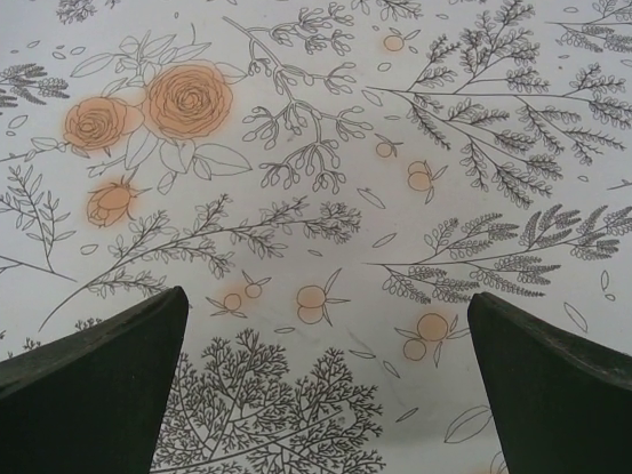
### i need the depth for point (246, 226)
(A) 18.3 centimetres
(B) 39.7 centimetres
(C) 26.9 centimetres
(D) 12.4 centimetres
A

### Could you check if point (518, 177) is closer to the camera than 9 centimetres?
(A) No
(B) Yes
A

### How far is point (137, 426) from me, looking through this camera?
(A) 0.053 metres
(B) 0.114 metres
B

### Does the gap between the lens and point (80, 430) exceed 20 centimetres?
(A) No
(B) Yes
A

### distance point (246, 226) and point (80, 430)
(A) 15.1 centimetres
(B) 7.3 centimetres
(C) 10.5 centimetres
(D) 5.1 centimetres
C

